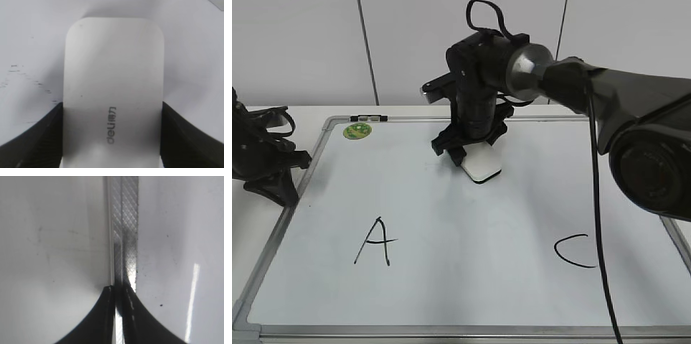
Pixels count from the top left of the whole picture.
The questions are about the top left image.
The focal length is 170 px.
(1) Which is closer to where the photo was taken from, the eraser located at (x=113, y=70) or point (x=27, y=35)?
Solution: eraser located at (x=113, y=70)
(2) What's the camera's distance to point (x=68, y=98) in centimeters? A rough figure will do.
Solution: 10
(3) How far away does point (x=177, y=15) sit from the point where this was shot in centimeters? A rough figure will do.
Solution: 15
